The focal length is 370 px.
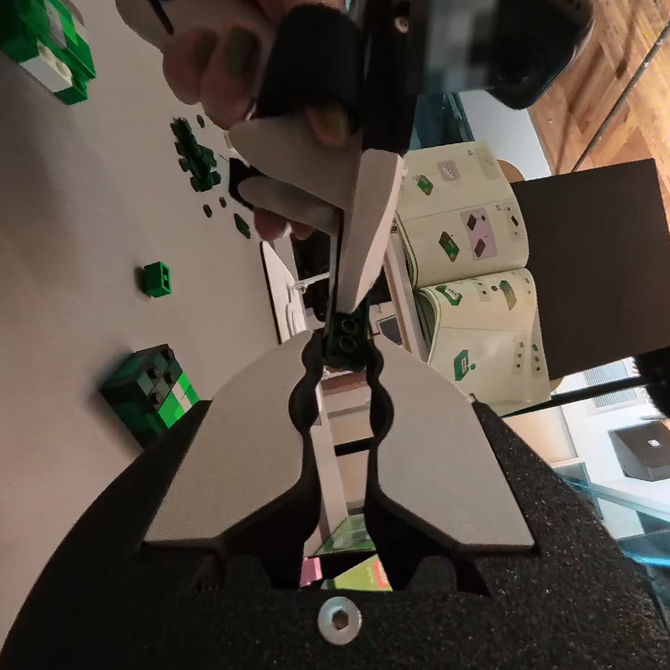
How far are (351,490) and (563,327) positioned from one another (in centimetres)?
361.8

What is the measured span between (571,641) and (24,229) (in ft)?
0.621

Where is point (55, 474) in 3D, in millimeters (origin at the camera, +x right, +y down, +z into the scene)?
(-92, 47, 121)

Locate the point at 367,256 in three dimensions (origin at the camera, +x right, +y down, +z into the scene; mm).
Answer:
(12, -27, 134)

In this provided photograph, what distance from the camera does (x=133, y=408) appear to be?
6.06 inches

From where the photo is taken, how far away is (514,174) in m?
0.546

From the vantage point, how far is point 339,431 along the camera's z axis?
12.879 ft

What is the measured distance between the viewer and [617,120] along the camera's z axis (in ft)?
11.630

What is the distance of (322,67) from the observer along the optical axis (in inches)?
4.75

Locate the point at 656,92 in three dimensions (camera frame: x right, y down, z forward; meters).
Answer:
(2.327, -1.733, 2.771)

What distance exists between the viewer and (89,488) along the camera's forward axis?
131 mm

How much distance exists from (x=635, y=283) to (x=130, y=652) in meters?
0.705

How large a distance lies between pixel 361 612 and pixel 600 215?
0.669 meters

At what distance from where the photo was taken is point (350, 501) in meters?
3.703

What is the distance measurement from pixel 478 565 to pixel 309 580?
21.2 cm

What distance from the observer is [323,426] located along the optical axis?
1.875 feet

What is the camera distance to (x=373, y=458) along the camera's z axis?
0.076 m
